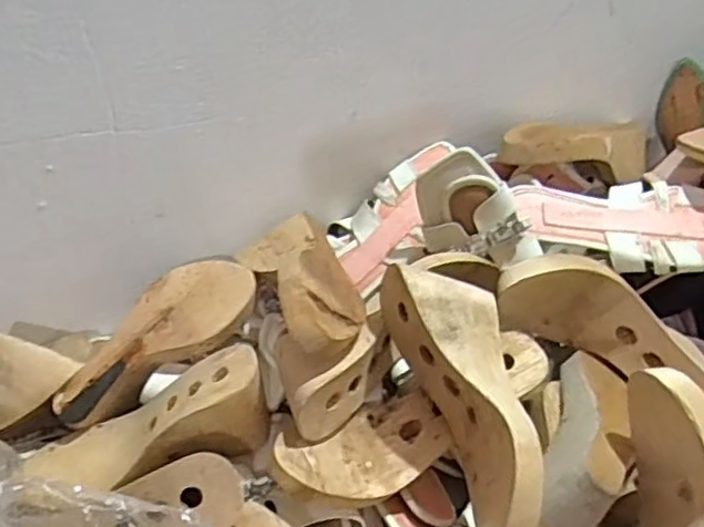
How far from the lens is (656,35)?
2.490 feet

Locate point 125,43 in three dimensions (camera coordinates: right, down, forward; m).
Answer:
(-0.184, -0.179, 0.586)

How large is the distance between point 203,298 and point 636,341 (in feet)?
1.24

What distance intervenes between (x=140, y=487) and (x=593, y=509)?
315 mm

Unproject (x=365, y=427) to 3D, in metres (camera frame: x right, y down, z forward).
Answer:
(0.011, 0.134, 0.590)

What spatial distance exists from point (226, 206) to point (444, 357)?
28.1 centimetres

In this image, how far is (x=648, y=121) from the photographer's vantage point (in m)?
0.81

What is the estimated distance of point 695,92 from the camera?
746 mm

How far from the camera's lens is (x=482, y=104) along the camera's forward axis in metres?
0.73

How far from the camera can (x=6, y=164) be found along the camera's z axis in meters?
0.61

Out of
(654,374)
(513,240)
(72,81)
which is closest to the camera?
(654,374)

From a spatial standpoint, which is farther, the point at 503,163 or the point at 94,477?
the point at 503,163

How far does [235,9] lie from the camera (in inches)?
23.98

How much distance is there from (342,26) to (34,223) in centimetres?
32.5

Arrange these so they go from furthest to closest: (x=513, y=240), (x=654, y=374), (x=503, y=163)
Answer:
(x=503, y=163)
(x=513, y=240)
(x=654, y=374)

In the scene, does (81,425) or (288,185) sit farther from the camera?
(288,185)

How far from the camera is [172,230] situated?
694 millimetres

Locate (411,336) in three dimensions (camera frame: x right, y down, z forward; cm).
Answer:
(4.7, 5.7, 56.5)

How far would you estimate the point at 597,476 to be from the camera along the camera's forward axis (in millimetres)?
499

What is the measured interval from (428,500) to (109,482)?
0.26 metres

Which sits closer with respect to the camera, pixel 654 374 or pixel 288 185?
pixel 654 374

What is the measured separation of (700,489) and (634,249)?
25.0 centimetres

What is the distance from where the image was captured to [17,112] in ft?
1.93
